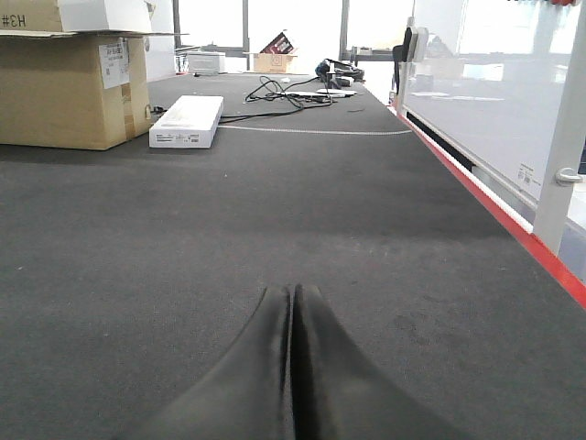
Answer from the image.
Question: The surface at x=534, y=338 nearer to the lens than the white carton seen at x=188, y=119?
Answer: Yep

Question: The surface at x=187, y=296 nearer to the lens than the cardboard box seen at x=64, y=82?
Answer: Yep

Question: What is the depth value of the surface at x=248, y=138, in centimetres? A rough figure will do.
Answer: Looks like 118 cm.

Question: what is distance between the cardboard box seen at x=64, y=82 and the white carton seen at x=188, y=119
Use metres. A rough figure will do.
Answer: About 0.29 m.

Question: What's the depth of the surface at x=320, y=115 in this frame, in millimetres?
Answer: It's about 1556 mm away.

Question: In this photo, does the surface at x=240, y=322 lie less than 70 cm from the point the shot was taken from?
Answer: Yep

